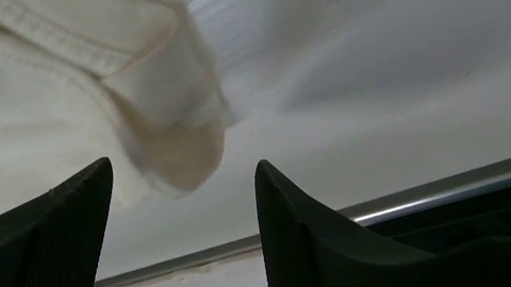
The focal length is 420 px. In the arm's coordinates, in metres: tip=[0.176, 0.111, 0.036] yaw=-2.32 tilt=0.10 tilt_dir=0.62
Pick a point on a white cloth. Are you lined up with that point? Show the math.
White cloth: at (5, 69)
Where the gripper would land: (192, 108)
Gap right in the picture ~ -0.068 m
Gap up in the picture ~ 0.020 m
Picture right, in the arm's axes = (cos(yaw), sin(yaw)) = (cos(-2.32), sin(-2.32)) = (-0.681, -0.732)
Picture up, in the arm's axes = (-sin(yaw), cos(yaw)) = (0.732, -0.681)
Move = gap right * picture right + gap up * picture up = -0.068 * (-0.681, -0.732) + 0.020 * (0.732, -0.681) = (0.061, 0.036) m
New position = tip + move = (0.176, 0.111) + (0.061, 0.036) = (0.237, 0.147) m
Length of the move = sqrt(0.061**2 + 0.036**2) = 0.071 m
Lined up (within 0.02 m)? 0.071 >= 0.02, so no
